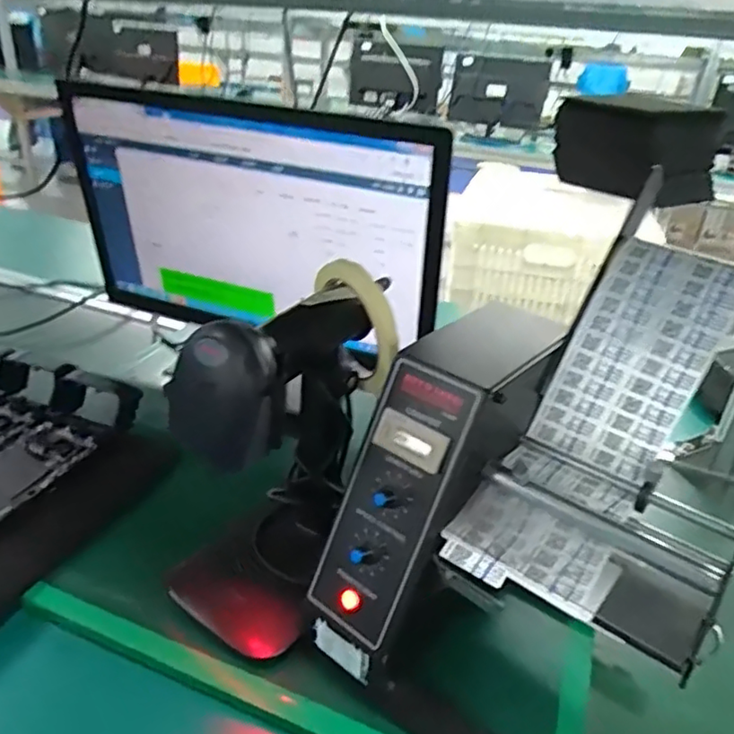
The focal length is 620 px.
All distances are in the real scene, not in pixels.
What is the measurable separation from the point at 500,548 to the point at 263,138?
1.465 feet

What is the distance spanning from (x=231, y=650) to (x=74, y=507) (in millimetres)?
203

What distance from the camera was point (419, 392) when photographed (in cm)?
38.9

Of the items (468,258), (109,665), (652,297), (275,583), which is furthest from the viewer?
(468,258)

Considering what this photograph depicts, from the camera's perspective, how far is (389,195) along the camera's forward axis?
0.59 metres

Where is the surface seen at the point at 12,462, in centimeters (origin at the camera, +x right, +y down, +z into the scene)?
(-32.4, 8.7, 56.1)

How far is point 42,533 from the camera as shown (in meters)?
0.52

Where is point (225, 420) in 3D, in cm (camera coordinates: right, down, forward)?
(-8.5, 3.2, 36.9)

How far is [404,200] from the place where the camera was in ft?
1.92

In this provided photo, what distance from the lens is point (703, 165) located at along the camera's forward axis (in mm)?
1709

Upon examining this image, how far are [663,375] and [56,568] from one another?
0.48 metres

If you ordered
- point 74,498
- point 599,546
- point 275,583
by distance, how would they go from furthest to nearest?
point 74,498, point 275,583, point 599,546

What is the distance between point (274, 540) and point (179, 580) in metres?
0.08

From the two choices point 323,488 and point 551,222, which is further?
point 551,222

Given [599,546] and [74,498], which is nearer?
[599,546]

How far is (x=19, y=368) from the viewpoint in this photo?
651 mm

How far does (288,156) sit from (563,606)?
0.49 metres

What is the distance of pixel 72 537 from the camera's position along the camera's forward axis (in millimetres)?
523

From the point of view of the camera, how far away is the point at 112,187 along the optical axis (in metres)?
0.69

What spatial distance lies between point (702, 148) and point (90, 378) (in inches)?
67.47

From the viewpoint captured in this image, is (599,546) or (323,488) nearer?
(599,546)

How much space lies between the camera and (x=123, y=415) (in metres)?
0.63

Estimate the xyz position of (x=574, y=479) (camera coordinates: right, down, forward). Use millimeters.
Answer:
(135, 73, 399)
